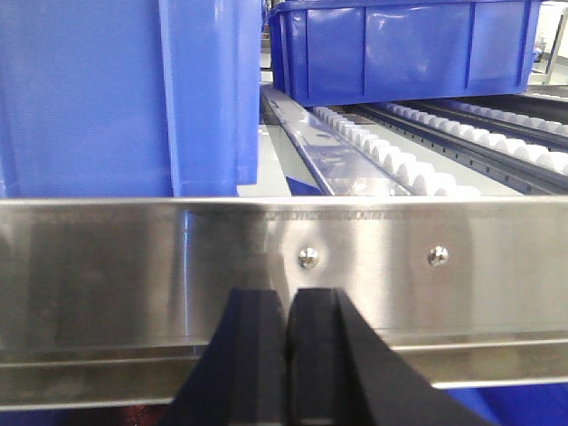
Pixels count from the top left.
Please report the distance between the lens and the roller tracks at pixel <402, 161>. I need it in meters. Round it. It's about 0.34m away.
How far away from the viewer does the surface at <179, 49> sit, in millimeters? The camera is 195mm from the surface at <179, 49>.
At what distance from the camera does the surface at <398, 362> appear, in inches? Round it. Roughly 3in from the viewpoint.
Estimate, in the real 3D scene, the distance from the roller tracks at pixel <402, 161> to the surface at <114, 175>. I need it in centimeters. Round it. Roughly 21cm in a straight line.
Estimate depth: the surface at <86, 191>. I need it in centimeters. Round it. Approximately 22cm.
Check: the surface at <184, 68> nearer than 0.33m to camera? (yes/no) yes
